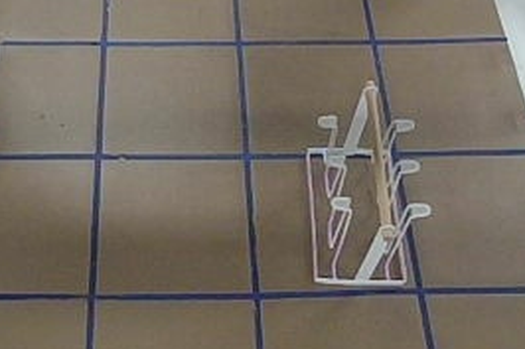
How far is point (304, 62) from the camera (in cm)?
127.8
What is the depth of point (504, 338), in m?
1.028
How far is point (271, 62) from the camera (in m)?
1.277
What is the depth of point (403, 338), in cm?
102.7
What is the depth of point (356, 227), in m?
1.117
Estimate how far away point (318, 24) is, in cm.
131.8
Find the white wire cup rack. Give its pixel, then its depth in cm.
(358, 225), 111.7 cm
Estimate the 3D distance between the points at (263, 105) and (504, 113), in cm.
40.2
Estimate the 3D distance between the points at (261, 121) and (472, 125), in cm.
34.9
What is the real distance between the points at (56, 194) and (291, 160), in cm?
38.0
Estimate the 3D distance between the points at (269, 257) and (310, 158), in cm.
18.9
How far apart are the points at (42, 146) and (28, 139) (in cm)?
3.0
